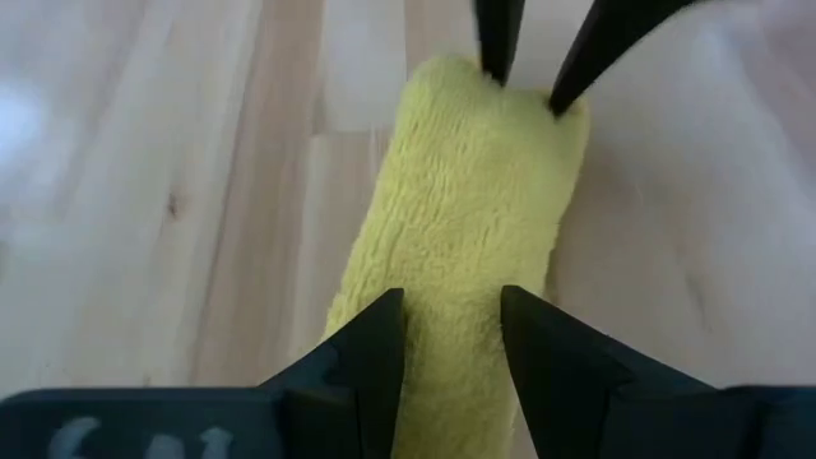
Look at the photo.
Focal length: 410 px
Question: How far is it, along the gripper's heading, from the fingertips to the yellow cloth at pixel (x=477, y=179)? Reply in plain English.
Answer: About 0.9 cm along the axis.

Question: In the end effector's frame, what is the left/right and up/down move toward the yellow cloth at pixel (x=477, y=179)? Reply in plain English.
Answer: Approximately 0.7 cm right and 3.2 cm up.

